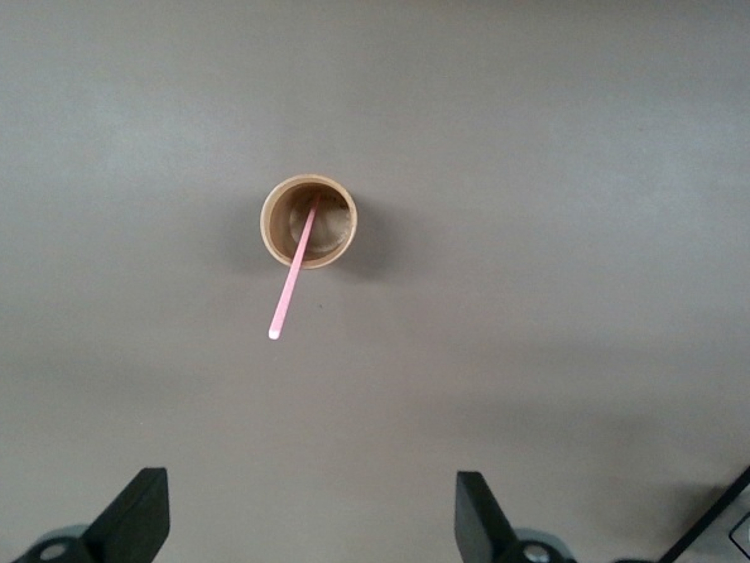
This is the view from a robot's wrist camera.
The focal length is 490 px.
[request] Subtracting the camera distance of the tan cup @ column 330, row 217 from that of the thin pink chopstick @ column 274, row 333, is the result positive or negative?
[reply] negative
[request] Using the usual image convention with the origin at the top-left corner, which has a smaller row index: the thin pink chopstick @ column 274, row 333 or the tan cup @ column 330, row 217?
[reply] the tan cup
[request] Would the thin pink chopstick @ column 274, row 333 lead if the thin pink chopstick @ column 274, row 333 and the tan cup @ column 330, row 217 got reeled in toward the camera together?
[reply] yes
